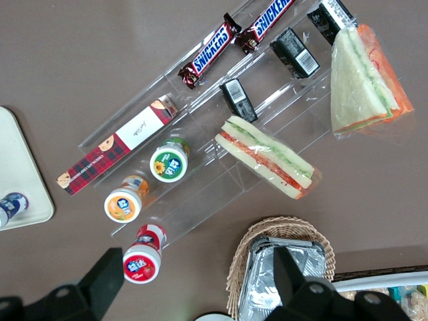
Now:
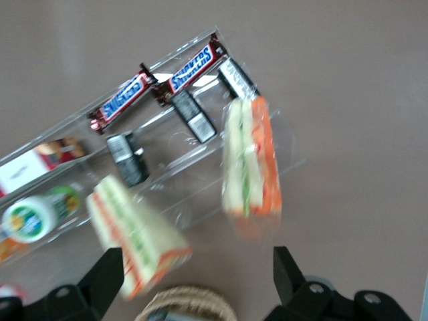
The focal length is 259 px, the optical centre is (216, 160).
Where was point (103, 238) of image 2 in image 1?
[246, 164]
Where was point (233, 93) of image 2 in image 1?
[334, 25]
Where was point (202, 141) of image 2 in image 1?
[308, 75]
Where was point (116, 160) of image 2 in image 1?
[234, 101]
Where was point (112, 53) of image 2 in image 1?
[188, 10]
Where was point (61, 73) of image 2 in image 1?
[142, 36]
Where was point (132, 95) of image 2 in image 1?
[219, 46]
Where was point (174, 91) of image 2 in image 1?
[258, 36]
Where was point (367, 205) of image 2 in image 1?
out of view
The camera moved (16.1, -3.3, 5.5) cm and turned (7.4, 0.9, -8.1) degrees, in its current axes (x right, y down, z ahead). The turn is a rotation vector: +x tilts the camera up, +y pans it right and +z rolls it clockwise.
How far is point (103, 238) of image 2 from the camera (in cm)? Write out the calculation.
In image 1: (246, 164)
Lens distortion: small
Without the rotation = (246, 164) rotated by (-7.4, -0.9, 8.1) degrees = (239, 202)
Parallax in x = 239 - 103 = 136 px
Pixels from centre = 239 - 216 = 23 px
Depth = (focal length * move right - pixels from centre * move ahead) / parallax = (259 * 16.1 - 23 * 5.5) / 136 = (4169.9 - 126.5) / 136 = 4043.4 / 136 = 29.7 cm
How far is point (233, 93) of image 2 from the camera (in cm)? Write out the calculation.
In image 1: (334, 25)
Lens distortion: small
Without the rotation = (334, 25) rotated by (-7.4, -0.9, 8.1) degrees = (338, 82)
Parallax in x = 338 - 233 = 105 px
Pixels from centre = 338 - 216 = 122 px
Depth = (focal length * move right - pixels from centre * move ahead) / parallax = (259 * 16.1 - 122 * 5.5) / 105 = (4169.9 - 671) / 105 = 3498.9 / 105 = 33.3 cm
